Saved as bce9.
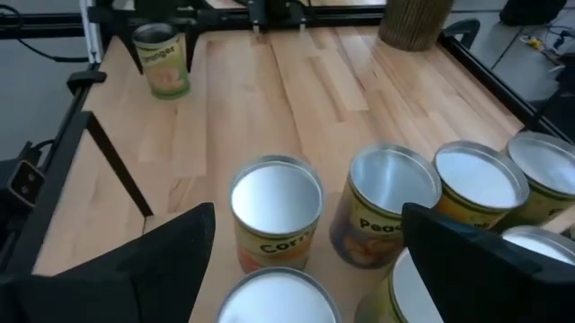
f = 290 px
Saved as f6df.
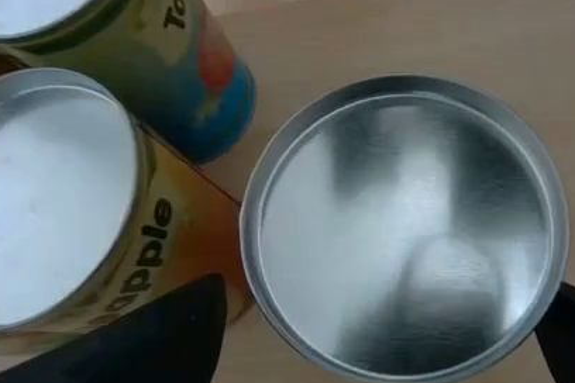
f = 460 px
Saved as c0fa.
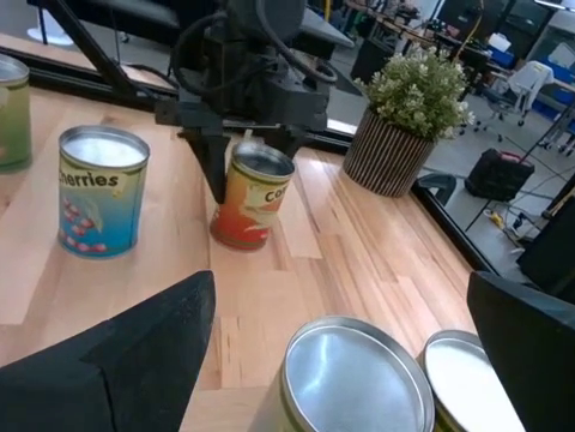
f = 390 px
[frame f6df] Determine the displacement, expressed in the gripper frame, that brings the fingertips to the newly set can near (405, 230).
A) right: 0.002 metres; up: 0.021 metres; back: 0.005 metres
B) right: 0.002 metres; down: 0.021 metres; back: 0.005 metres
A
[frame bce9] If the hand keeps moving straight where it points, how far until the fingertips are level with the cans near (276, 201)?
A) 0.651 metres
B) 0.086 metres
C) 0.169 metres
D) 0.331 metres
B
